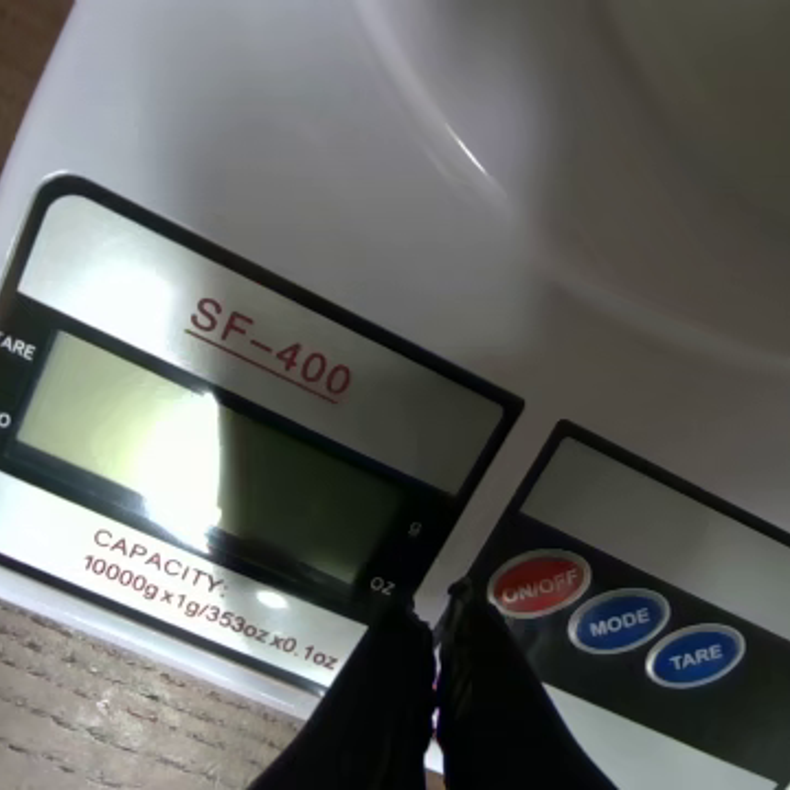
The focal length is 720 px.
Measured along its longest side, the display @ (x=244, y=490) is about 5.1 centimeters.
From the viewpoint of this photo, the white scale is 9.8 centimeters away.
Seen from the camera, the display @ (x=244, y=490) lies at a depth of 10.0 centimeters.
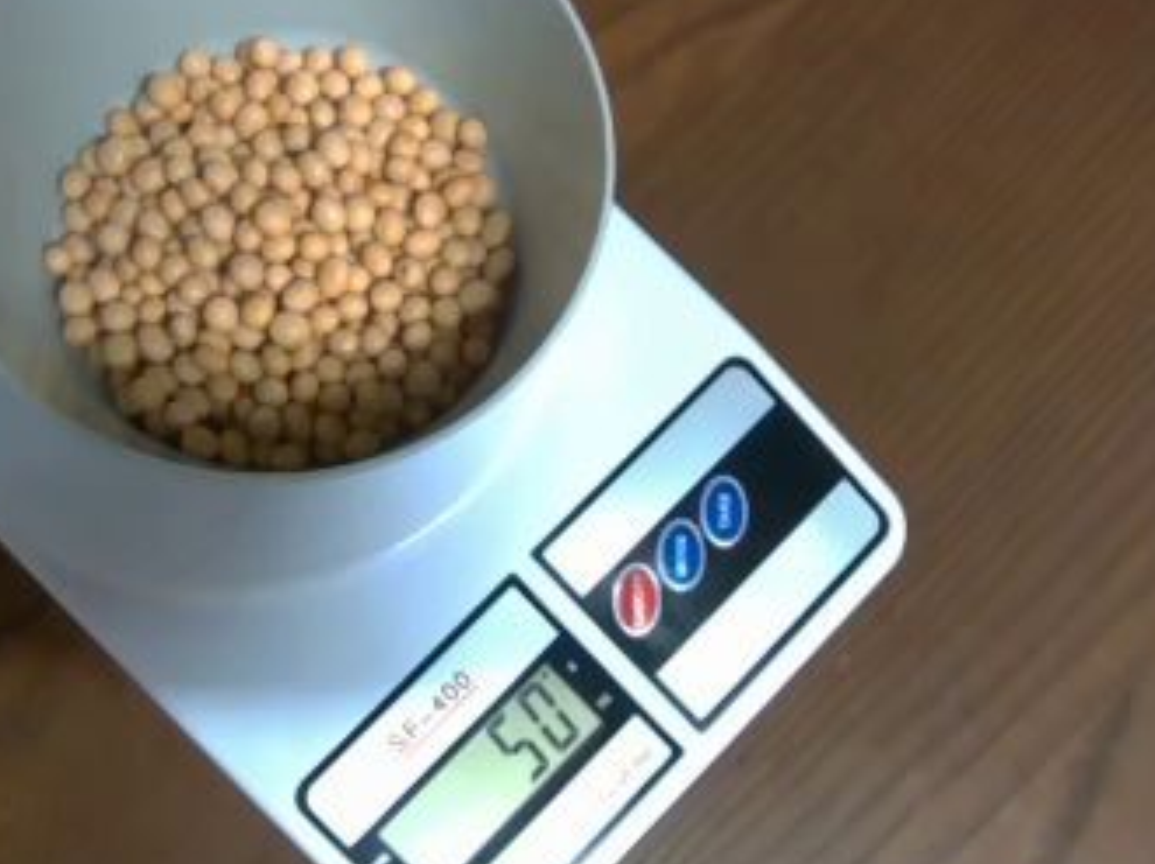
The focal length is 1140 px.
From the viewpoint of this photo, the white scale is 24.6 centimeters away.
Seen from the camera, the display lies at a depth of 24.8 centimeters.
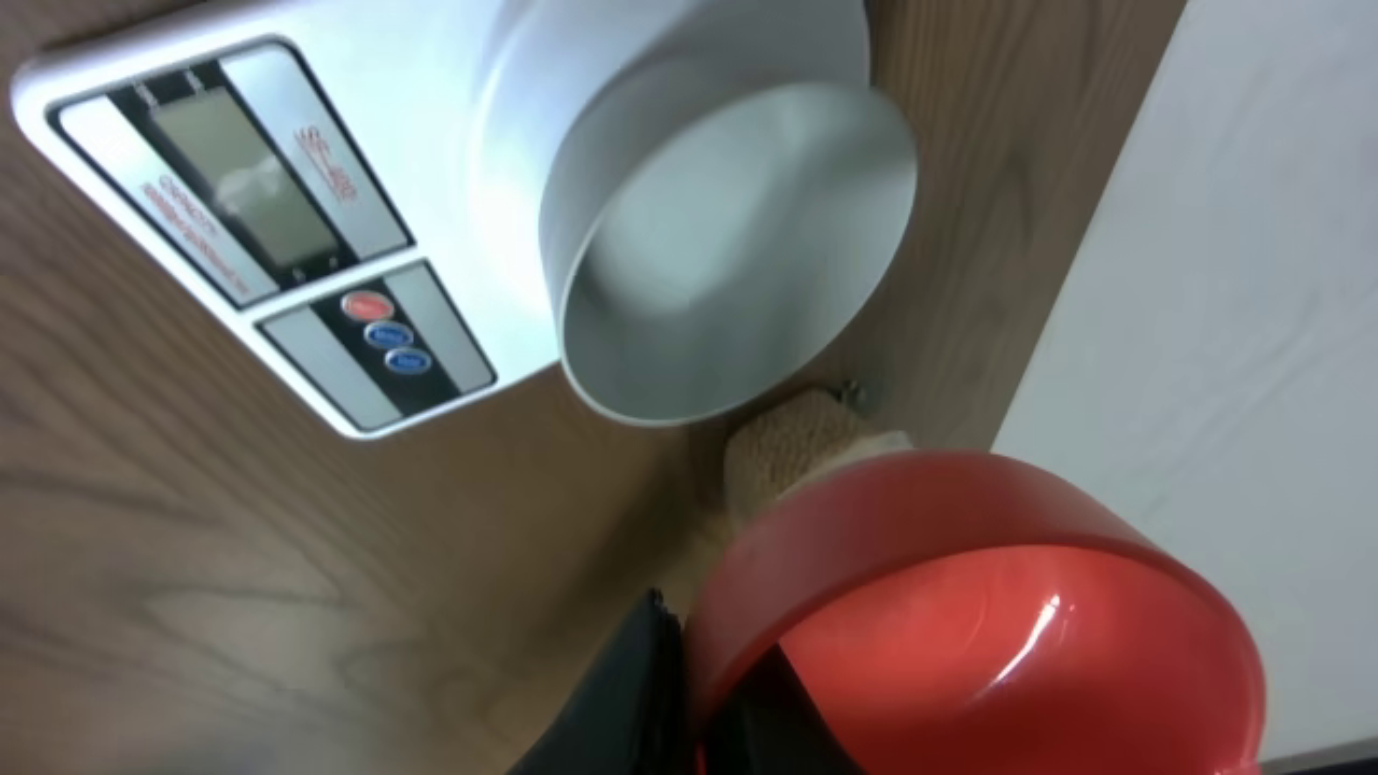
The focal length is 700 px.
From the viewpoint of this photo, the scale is 20.7 centimeters away.
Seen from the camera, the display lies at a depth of 16.5 centimeters.
